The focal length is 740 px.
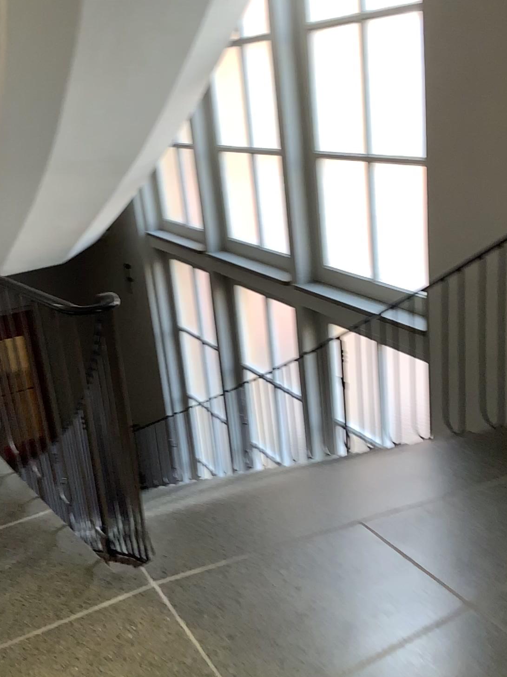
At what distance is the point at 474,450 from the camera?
304cm

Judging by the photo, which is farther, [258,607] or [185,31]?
[185,31]

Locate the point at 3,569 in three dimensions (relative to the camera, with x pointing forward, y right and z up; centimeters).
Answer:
(258, -85, -78)

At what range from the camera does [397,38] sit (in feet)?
13.9

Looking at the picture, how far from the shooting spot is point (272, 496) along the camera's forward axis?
2.84m

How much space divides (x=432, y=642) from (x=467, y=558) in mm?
392

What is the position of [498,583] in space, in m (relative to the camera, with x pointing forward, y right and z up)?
(2.23, 0.74, -0.74)

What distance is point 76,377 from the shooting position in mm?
2682

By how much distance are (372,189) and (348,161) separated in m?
0.28

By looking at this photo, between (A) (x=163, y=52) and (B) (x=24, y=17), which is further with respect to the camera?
(A) (x=163, y=52)

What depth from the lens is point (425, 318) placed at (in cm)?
429

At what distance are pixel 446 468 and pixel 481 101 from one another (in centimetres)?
179

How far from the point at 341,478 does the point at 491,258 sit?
1497mm

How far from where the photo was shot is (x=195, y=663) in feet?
6.78

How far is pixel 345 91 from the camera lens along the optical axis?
15.7 feet

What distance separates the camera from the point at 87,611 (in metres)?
2.32

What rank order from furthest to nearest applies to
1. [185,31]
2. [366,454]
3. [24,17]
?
[185,31], [24,17], [366,454]

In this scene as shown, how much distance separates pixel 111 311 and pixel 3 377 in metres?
0.89

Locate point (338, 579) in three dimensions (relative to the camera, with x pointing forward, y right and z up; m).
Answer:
(2.33, 0.27, -0.75)

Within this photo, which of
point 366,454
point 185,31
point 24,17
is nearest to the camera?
point 366,454

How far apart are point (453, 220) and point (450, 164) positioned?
0.29 metres

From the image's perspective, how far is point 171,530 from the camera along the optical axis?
267cm
